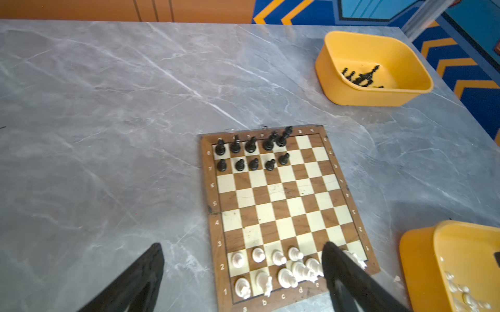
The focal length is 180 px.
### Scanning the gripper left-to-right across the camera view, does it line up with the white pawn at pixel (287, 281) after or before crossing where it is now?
after

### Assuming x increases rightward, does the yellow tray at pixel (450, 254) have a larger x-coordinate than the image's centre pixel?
yes

